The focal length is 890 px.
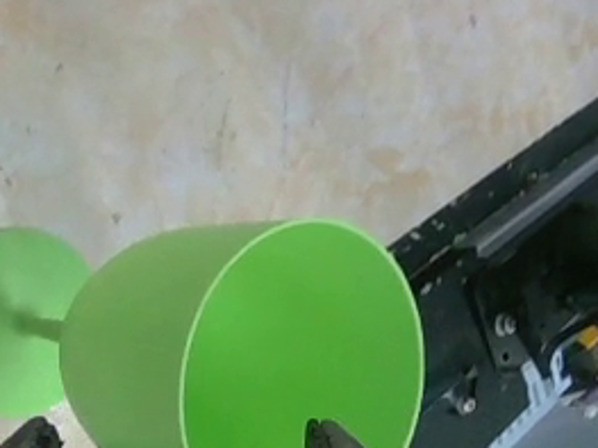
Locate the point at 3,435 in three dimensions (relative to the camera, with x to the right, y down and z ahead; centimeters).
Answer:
(-11.7, 8.3, 33.4)

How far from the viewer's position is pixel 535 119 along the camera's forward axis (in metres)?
0.580

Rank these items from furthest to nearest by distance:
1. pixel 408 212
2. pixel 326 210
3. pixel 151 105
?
pixel 408 212, pixel 326 210, pixel 151 105

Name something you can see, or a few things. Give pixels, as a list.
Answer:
- green wine glass [237,378]

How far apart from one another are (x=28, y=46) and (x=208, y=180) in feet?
0.331

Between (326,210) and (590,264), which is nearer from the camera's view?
(326,210)

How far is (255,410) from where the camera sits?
26.3cm

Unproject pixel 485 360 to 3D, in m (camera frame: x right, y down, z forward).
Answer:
(0.109, 0.082, 0.540)

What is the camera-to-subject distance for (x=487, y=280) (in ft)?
1.756

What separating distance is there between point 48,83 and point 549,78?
0.350 m

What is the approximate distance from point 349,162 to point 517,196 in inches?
5.92

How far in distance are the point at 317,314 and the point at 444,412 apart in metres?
0.282

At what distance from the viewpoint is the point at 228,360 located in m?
0.275

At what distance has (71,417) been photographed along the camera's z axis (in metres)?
0.354

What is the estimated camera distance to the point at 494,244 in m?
0.546

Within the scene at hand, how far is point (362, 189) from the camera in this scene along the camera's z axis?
1.558ft

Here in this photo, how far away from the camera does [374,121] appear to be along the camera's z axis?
48.0cm

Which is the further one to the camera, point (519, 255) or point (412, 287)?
point (519, 255)
